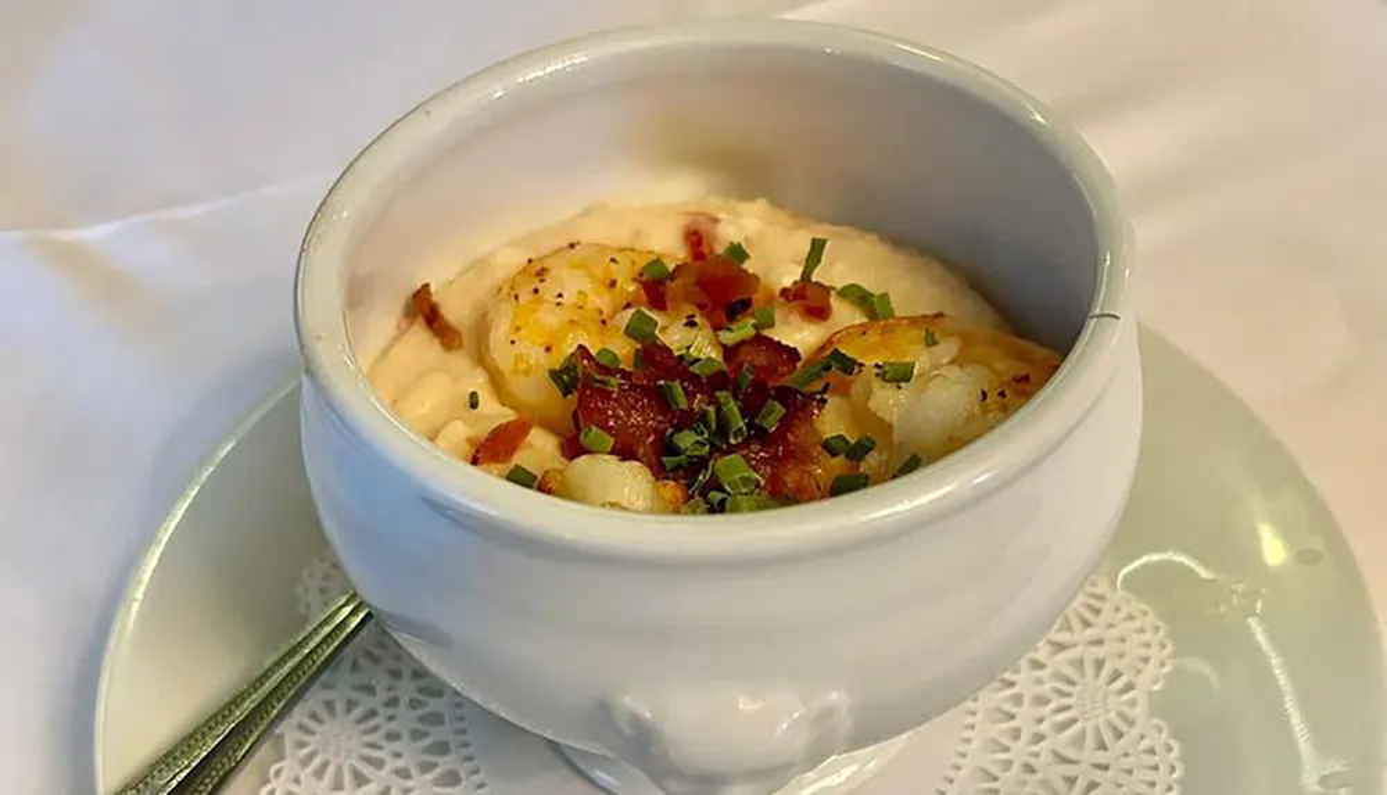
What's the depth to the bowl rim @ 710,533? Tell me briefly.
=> Somewhere near 29.4 cm.
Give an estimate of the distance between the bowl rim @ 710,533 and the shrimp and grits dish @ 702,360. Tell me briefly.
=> About 6.5 cm, straight-line.
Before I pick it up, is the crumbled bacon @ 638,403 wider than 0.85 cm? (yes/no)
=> Yes.
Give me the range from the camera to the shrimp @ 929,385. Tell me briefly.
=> Approximately 33.6 cm.
